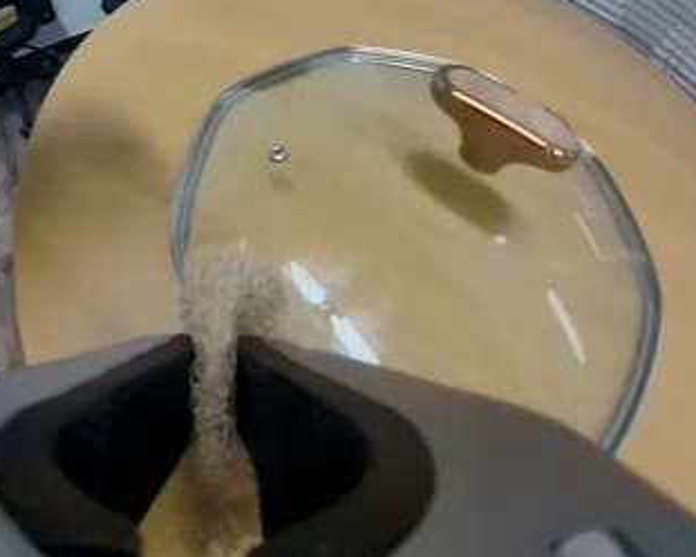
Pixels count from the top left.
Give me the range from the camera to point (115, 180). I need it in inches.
roughly 6.1 in

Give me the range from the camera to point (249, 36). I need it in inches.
roughly 9.9 in

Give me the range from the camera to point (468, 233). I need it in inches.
roughly 8.0 in

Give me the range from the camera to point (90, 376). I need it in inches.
roughly 2.7 in

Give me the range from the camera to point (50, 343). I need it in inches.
roughly 4.6 in

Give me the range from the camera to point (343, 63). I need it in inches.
roughly 10.0 in

